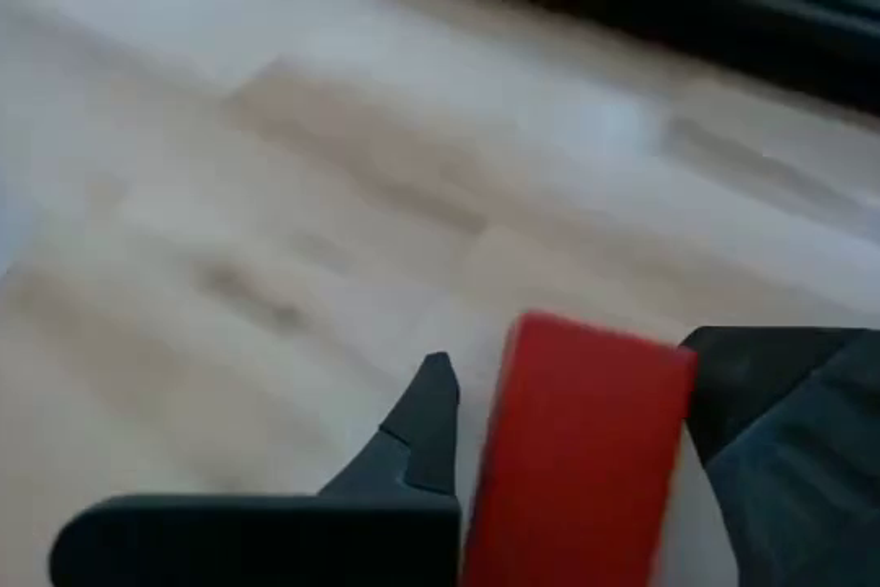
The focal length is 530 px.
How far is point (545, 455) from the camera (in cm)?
9.3
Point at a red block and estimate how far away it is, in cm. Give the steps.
Pixel: (594, 383)
Opposite edges: (486, 446), (668, 485)
Size in the image = sqrt((668 - 486)**2 + (485 - 446)**2) = 186 px
True size ~ 3.2 cm
Distance from the camera = focal length * true size / size in the image = 530 * 3.2 / 186 = 9.1 cm
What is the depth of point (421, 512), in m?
0.04
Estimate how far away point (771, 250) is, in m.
0.12
